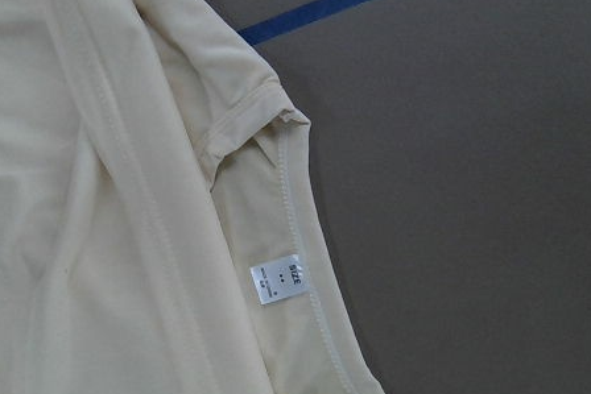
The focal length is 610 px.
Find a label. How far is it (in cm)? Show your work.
Pixel: (280, 278)
Edges: (255, 287), (305, 270)
Size in pixels = sqrt((305 - 255)^2 + (287 - 270)^2) = 53 px
Real size: about 2.8 cm
Depth = focal length * real size / size in pixels = 610 * 2.8 / 53 = 32.2 cm
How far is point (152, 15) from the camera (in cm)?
31.4
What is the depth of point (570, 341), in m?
0.279
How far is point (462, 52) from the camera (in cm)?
28.7
